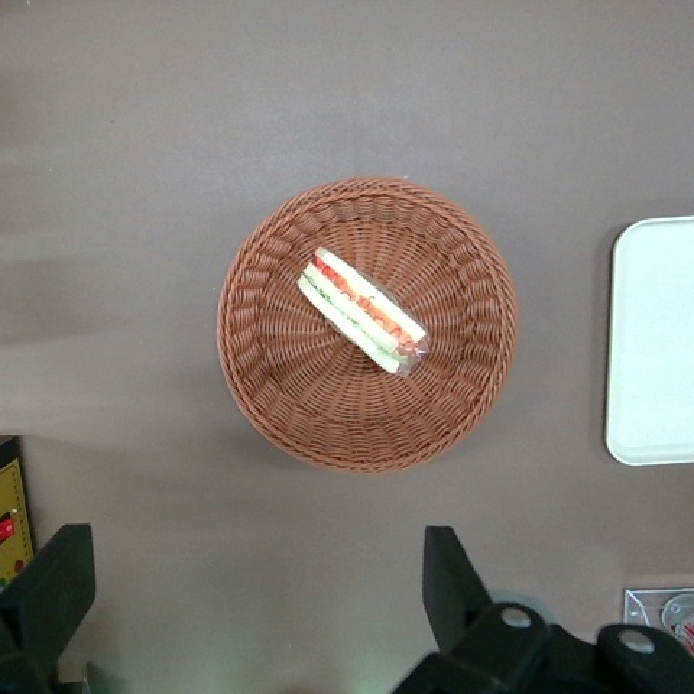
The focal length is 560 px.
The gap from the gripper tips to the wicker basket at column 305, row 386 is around 44 cm.
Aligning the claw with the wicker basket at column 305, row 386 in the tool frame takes 2 cm right and 6 cm down.
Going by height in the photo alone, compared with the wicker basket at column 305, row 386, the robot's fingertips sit lower.
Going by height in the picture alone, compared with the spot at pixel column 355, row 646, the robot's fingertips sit higher.
